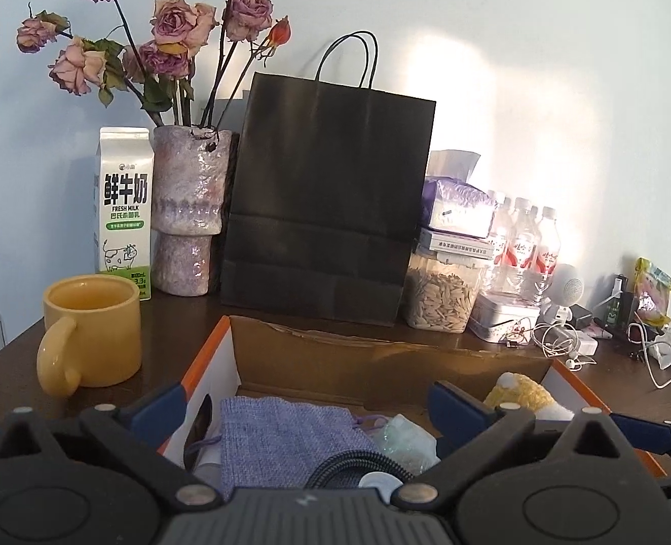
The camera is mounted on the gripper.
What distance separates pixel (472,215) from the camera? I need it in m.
~0.494 metres.

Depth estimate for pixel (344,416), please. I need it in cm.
~23.7 centimetres.

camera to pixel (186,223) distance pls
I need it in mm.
~469 millimetres.

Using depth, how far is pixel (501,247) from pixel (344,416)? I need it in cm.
~48.5 centimetres.

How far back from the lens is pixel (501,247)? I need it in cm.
~60.7 centimetres.

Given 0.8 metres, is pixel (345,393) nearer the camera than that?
Yes.

